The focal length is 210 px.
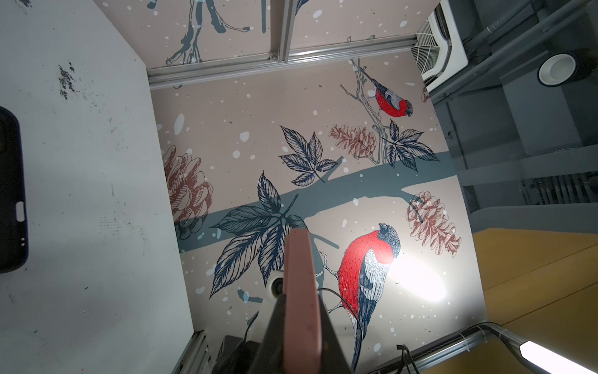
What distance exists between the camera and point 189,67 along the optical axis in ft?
2.19

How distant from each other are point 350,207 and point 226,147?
0.44m

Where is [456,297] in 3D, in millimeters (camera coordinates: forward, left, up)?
(734, -555, -377)

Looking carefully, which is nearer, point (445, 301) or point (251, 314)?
point (251, 314)

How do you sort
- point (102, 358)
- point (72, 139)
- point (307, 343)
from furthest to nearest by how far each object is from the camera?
point (72, 139) > point (102, 358) > point (307, 343)

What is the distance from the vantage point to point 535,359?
1.849ft

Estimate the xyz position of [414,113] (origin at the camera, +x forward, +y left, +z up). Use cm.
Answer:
(77.2, -42.9, 23.5)

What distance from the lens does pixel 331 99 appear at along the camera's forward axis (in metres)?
0.74

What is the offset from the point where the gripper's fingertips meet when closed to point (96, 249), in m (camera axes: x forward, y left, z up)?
(0.206, 0.286, -0.038)

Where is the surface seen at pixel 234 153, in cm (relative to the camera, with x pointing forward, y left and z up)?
(67.1, 20.3, 8.7)

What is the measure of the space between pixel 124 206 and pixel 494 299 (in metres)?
1.34

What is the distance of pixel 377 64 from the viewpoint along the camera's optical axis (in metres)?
0.79

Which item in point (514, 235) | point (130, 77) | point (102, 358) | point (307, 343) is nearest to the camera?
point (307, 343)

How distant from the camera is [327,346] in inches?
2.52

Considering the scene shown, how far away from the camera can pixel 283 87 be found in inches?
28.56

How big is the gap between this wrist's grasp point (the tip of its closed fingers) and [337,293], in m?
0.65

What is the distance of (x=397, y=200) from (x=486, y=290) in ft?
2.25

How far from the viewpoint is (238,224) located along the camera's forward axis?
25.53 inches

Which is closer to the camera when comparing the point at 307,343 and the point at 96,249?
the point at 307,343

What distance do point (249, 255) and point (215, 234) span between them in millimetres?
120

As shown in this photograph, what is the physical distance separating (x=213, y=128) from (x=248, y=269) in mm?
427

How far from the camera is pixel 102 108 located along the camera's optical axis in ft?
1.23

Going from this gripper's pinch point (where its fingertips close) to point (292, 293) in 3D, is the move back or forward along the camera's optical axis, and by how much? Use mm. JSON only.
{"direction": "back", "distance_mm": 22}

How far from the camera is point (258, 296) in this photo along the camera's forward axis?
2.085 feet

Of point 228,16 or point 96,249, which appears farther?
point 228,16

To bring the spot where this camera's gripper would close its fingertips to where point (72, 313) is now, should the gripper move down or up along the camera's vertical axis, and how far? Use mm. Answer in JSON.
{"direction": "down", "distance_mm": 92}

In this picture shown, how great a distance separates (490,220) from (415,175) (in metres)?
1.65
